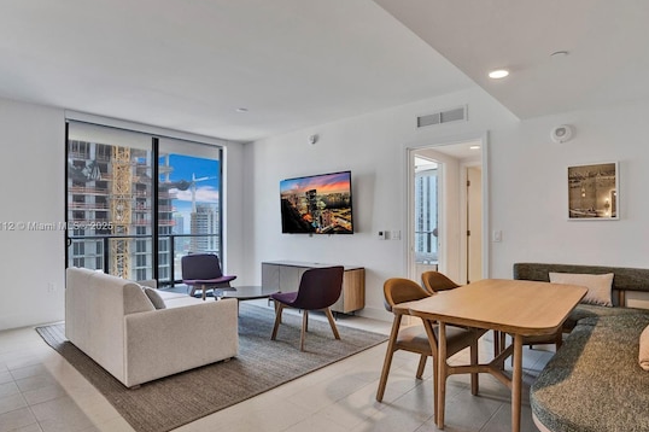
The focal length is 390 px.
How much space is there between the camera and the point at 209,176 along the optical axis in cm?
688

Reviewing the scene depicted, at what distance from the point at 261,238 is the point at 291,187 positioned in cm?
125

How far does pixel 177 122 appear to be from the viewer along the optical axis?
5769 mm

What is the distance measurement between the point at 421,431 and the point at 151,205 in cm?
516

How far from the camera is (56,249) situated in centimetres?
512

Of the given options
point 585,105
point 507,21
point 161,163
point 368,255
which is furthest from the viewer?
point 161,163

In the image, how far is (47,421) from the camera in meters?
2.48

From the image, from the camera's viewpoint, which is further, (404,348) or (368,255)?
(368,255)

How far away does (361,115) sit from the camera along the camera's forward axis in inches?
206

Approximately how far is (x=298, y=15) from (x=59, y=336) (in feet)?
13.5

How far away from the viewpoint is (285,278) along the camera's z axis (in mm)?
5397

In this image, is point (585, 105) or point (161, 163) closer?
point (585, 105)

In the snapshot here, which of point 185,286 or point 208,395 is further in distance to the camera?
point 185,286

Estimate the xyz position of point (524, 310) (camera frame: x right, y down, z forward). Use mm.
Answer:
(1127, 534, 2143)

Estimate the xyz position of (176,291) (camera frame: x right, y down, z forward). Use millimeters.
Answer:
(-2292, 1181, 6226)

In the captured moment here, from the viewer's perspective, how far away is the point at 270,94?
4.48 meters

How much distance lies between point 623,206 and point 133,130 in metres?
6.07

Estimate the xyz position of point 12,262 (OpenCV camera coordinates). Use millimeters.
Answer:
(-3669, 554, 4827)

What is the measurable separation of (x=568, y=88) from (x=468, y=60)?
1079 mm

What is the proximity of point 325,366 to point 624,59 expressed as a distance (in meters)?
3.15

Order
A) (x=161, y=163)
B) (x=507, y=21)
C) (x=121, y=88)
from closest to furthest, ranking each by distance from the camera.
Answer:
(x=507, y=21)
(x=121, y=88)
(x=161, y=163)

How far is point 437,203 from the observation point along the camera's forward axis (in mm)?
6120

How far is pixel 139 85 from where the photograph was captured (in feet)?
13.9
